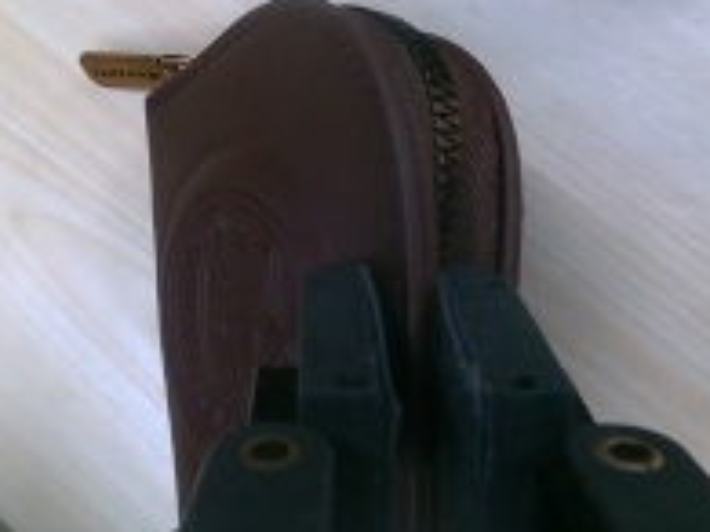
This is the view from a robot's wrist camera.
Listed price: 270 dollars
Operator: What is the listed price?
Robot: The listed price is 270 dollars.
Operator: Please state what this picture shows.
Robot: The picture shows a dark brown zippered case on a pale, wood-grained surface, with the dark jaws of a gripper in front of it.
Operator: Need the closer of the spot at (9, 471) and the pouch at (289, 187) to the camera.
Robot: pouch at (289, 187)
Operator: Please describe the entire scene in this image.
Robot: A dark brown zippered case with an embossed design on its side and a gold-toned zipper pull rests on a pale surface with a wood-like grain. The dark jaws of a gripper extend from the bottom of the image and overlap the case.
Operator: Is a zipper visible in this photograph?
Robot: Yes, a zipper is visible.
